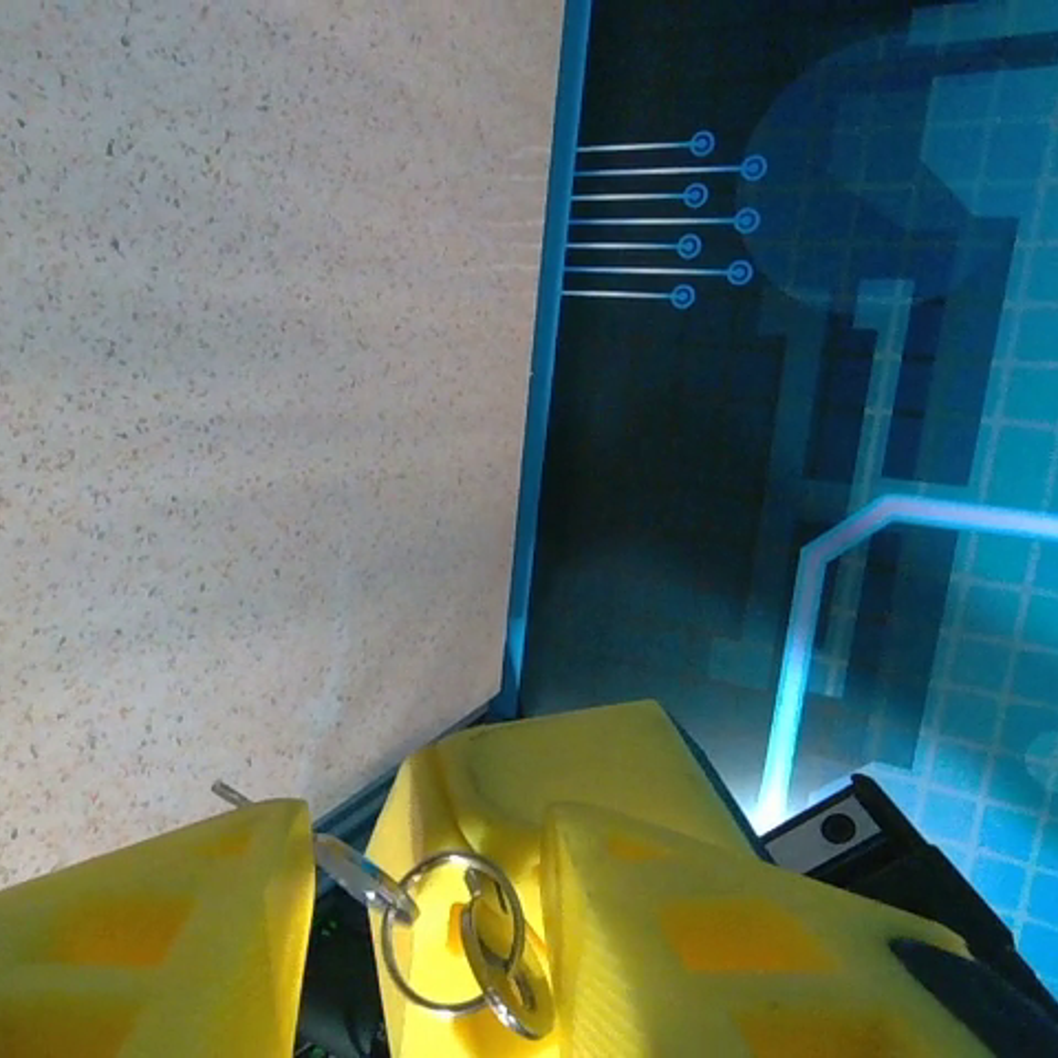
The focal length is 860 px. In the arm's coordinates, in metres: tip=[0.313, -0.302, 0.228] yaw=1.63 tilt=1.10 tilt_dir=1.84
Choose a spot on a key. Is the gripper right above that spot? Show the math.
Key: pixel (360, 876)
Where the gripper would land: (426, 843)
Error right in the image ≈ 0.010 m, after correcting for the viewing angle (in raw pixels, the point is left of the landing spot)
Error up in the image ≈ -0.017 m
Image right, in the arm's axes = (cos(yaw), sin(yaw)) = (cos(1.63), sin(1.63)) = (-0.059, 0.998)
Image up, in the arm's axes = (-sin(yaw), cos(yaw)) = (-0.998, -0.059)
Move = error right × image right + error up × image up = 0.010 × (-0.059, 0.998) + (-0.017) × (-0.998, -0.059) = (0.016, 0.011) m
Target = tip + move = (0.313, -0.302) + (0.016, 0.011) = (0.329, -0.291) m
Distance to move = √(0.016² + 0.011²) = 0.019 m
Lined up (within 0.02 m)? 0.019 < 0.02, so yes
